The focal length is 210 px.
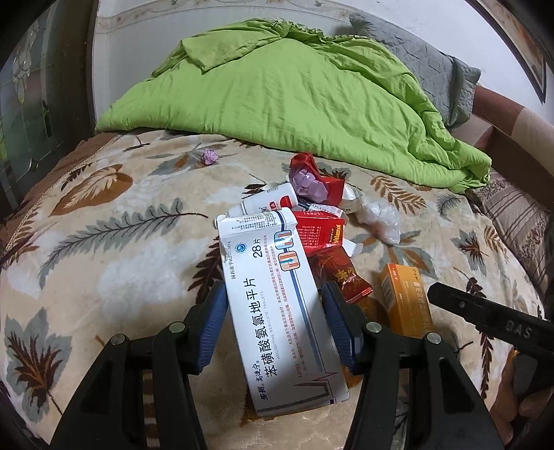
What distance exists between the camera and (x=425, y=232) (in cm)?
30.9

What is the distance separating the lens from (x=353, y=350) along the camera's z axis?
67 millimetres

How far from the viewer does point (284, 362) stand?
3.68 inches

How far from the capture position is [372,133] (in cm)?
49.9

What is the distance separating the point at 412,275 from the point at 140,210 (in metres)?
0.347

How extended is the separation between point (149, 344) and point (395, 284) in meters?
0.216

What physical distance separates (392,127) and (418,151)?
0.116 metres

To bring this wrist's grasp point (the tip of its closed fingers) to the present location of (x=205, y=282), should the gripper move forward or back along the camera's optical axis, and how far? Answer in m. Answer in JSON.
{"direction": "forward", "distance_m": 0.057}

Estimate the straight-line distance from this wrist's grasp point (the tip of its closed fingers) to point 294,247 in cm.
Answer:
2.7

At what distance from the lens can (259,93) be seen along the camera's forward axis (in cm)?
43.6

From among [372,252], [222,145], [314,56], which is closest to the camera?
[372,252]

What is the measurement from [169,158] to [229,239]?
12.36 inches

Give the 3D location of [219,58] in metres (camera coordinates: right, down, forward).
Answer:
(-0.149, -0.455, 0.410)

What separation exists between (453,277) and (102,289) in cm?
45.4

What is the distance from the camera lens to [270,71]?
1.439 feet

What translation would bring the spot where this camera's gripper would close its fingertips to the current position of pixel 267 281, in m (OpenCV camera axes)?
(-0.005, -0.006, -0.013)

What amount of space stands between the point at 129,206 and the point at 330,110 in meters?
0.514

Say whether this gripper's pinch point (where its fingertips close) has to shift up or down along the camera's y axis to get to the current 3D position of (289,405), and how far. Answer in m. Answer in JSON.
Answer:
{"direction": "down", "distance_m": 0.053}

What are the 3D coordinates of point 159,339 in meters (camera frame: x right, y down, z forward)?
(-0.046, 0.043, 0.067)

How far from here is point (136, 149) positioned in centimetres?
36.3

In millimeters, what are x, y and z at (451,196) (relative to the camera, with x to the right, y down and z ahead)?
(557, -110, 498)

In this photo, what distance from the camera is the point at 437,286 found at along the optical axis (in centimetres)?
13.5

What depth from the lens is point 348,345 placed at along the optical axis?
0.071 metres

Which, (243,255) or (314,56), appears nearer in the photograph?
(243,255)

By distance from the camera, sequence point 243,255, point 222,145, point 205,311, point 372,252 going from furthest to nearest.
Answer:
point 222,145, point 372,252, point 243,255, point 205,311

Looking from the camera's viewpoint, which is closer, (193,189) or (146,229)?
(146,229)
